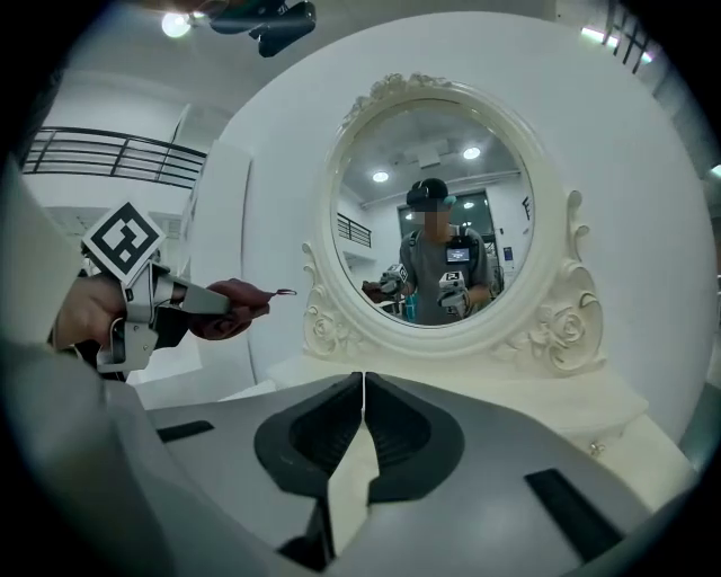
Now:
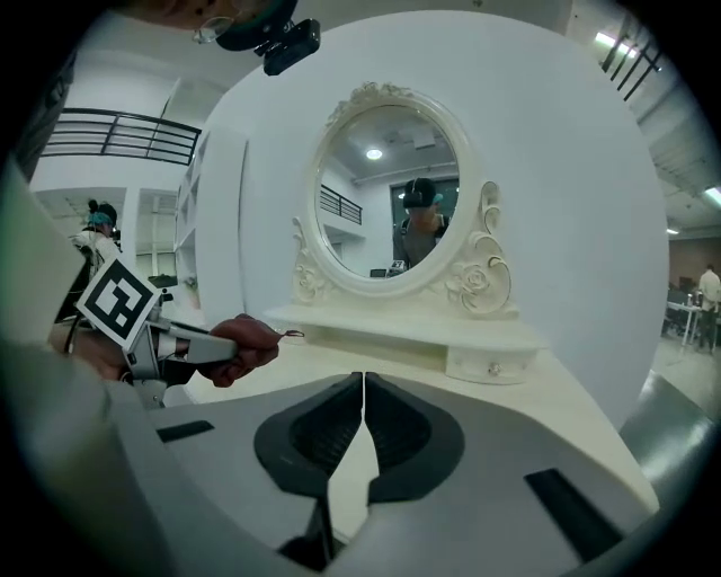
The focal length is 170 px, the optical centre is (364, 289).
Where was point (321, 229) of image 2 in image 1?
[340, 256]
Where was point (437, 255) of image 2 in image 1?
[517, 295]
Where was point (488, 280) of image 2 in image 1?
[583, 326]
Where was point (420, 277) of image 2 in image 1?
[495, 329]
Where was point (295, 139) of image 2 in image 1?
[304, 150]
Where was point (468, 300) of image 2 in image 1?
[555, 354]
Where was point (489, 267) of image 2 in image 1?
[581, 307]
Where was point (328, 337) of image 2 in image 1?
hidden
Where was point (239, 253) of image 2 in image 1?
hidden
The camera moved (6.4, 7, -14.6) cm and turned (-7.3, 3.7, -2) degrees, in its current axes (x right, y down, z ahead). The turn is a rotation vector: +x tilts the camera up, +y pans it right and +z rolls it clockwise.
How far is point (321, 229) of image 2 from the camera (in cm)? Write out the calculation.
In image 1: (340, 256)
Lens distortion: small
With the camera's turn undone = (340, 256) rotated by (7.3, -3.7, 2) degrees = (329, 231)
Parallax in x = 329 - 321 = 8 px, too small to triangulate
Estimated depth ~ 56.0 cm
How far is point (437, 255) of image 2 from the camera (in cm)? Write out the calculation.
In image 1: (517, 295)
Lens distortion: too large to triangulate
Estimated depth ~ 38.0 cm
